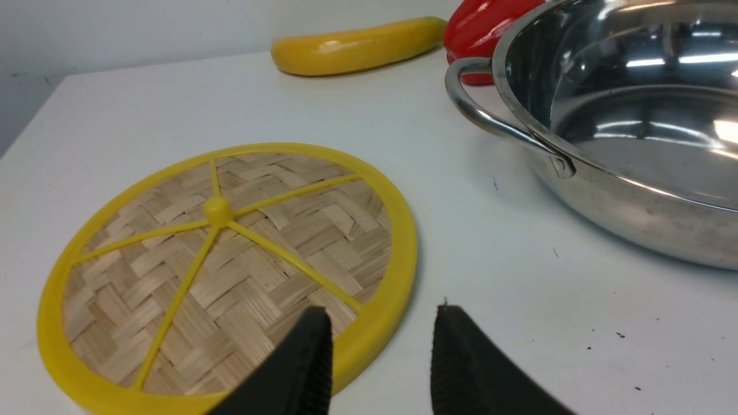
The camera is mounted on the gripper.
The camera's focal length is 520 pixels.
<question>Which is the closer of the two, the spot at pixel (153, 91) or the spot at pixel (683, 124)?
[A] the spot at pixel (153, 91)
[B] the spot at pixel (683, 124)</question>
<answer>[B] the spot at pixel (683, 124)</answer>
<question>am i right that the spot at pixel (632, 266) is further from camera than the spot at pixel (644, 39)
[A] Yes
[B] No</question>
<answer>[B] No</answer>
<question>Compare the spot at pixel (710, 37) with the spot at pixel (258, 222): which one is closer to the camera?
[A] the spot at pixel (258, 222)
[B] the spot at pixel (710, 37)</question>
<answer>[A] the spot at pixel (258, 222)</answer>
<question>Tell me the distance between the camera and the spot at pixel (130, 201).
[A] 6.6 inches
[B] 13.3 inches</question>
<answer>[B] 13.3 inches</answer>
